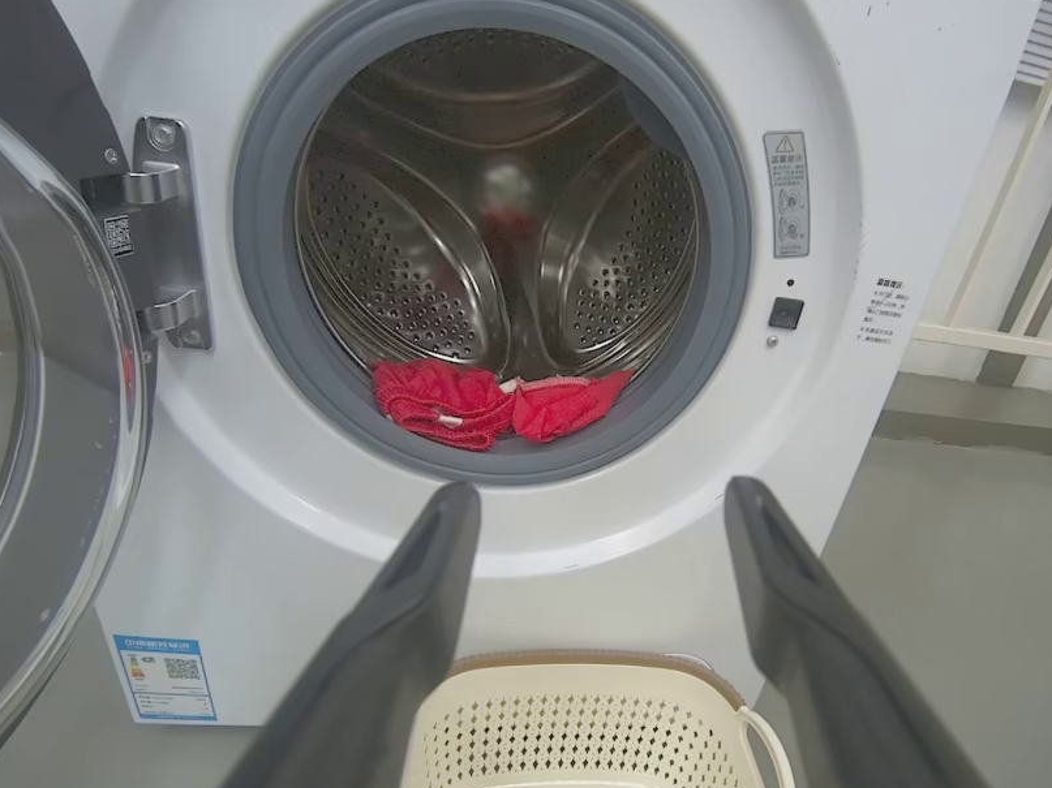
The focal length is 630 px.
Width-wise, the red fabric garment located at (446, 400) comes in at 110 mm.
The small blue label located at (162, 664) lies at roughly 514 mm from the camera.
